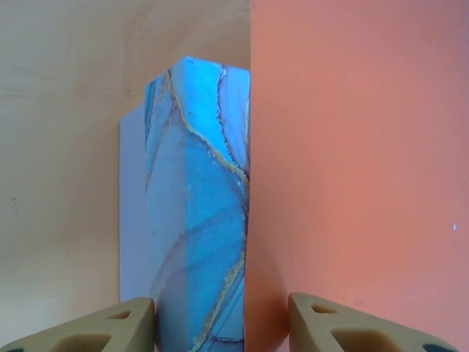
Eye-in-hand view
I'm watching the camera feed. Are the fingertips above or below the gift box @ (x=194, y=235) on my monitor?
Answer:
The fingertips appear below the gift box @ (x=194, y=235) in the image.
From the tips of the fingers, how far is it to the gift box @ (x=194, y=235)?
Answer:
Looks like 3.1cm.
